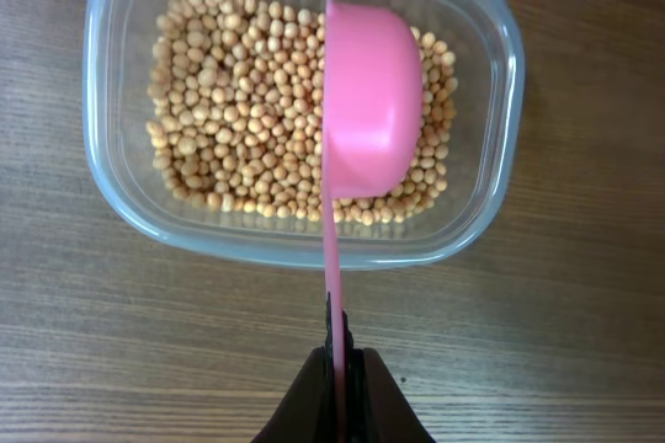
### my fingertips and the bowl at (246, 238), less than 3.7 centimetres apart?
No.

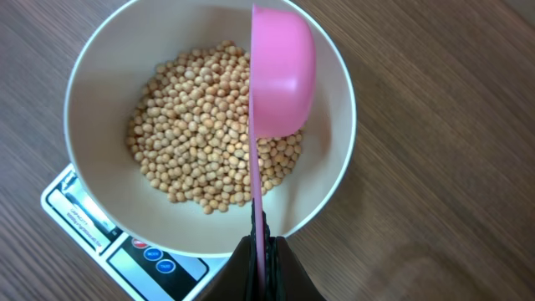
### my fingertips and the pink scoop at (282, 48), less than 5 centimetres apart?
No.

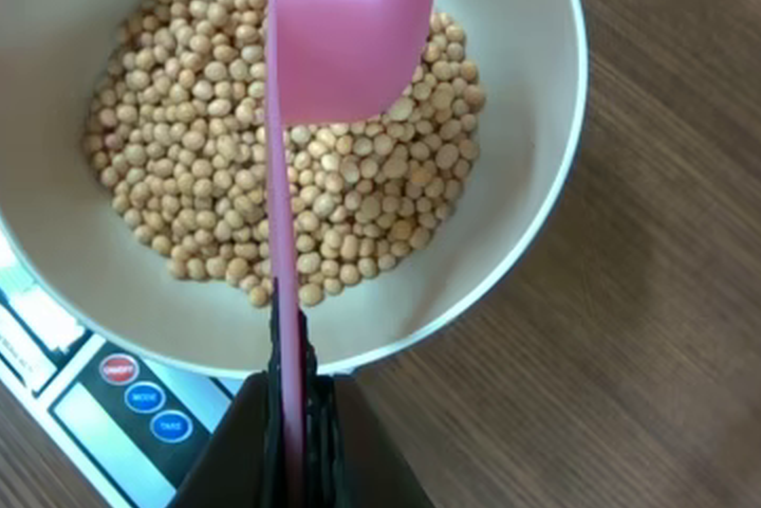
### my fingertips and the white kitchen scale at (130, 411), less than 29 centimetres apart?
Yes.

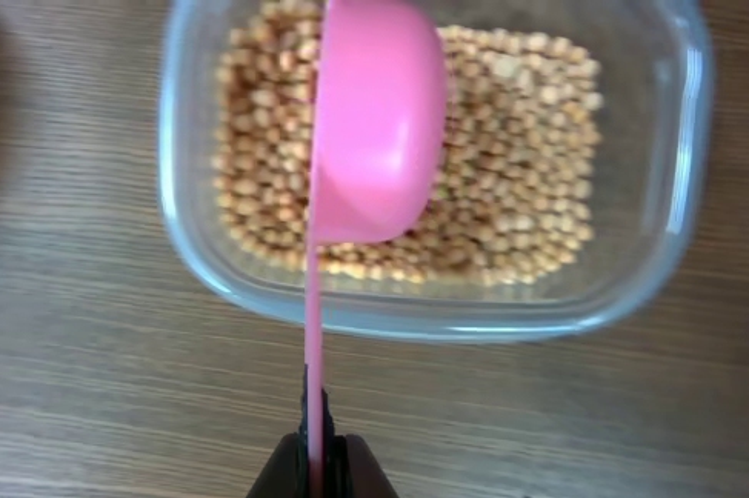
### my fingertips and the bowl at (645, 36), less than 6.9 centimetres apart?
No.

